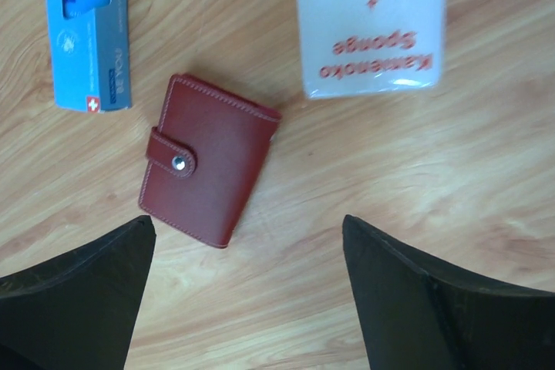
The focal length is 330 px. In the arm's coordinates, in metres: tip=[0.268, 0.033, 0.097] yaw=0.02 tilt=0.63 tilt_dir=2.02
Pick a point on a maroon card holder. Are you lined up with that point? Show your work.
Maroon card holder: pixel (211, 135)
Spot straight below the gripper: (277, 171)
Gap right in the image ≈ -0.039 m
Gap up in the image ≈ 0.028 m
Image right, in the arm's axes = (cos(yaw), sin(yaw)) = (cos(0.02), sin(0.02)) = (1.000, 0.020)
Image up, in the arm's axes = (-sin(yaw), cos(yaw)) = (-0.020, 1.000)
Move = gap right · image right + gap up · image up = -0.039 · (1.000, 0.020) + 0.028 · (-0.020, 1.000) = (-0.040, 0.027) m
Target = tip + move = (0.268, 0.033) + (-0.040, 0.027) = (0.228, 0.060) m
Distance to move = √((-0.040)² + 0.027²) = 0.048 m
Lined up (within 0.02 m)? 0.048 ≥ 0.02, so no
